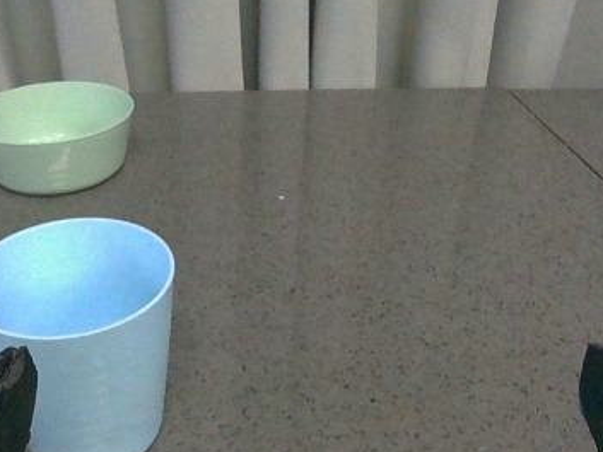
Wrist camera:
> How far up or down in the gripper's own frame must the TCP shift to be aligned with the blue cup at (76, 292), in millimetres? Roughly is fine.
down by 107 millimetres
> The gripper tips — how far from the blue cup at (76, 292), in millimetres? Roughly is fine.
205 millimetres
